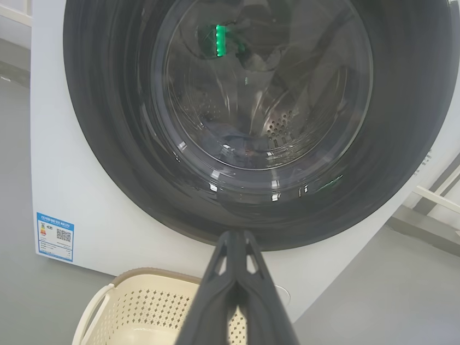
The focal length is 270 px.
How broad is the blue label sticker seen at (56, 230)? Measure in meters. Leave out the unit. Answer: 0.070
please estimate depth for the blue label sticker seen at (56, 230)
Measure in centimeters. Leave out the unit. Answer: 48.8
